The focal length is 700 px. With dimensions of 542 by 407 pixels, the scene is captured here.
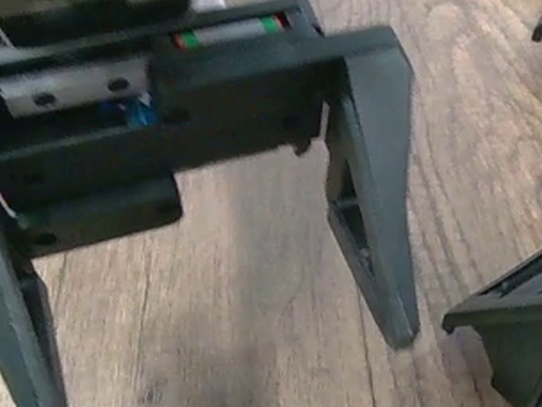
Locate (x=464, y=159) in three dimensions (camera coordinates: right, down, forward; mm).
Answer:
(108, -24, 384)

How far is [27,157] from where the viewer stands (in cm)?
20.1

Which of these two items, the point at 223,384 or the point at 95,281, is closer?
the point at 223,384

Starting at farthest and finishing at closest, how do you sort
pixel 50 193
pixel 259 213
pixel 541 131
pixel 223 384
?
1. pixel 541 131
2. pixel 259 213
3. pixel 223 384
4. pixel 50 193

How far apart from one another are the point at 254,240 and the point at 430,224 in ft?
0.293

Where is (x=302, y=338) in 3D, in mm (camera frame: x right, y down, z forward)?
(14, 59, 303)

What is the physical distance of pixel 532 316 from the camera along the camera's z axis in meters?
0.228

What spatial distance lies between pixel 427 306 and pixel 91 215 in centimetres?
16.2

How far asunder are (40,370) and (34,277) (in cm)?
4.9

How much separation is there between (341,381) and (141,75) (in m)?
0.153

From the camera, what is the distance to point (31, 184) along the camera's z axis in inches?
8.29

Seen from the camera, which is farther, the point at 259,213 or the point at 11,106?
the point at 259,213

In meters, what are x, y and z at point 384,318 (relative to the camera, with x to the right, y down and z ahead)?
(0.032, 0.032, 0.191)

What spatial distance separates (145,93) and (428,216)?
191 mm

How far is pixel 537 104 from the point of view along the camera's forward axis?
1.367ft

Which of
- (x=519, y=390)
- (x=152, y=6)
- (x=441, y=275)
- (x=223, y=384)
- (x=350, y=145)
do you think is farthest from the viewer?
(x=441, y=275)

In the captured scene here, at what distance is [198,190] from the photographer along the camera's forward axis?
1.224 feet

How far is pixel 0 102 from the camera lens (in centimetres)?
19.8

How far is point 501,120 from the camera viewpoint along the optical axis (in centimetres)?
40.8

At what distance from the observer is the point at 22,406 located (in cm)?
16.9

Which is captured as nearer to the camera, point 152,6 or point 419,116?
point 152,6

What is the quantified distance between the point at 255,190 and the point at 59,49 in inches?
7.54

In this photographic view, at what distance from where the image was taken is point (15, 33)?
0.514ft
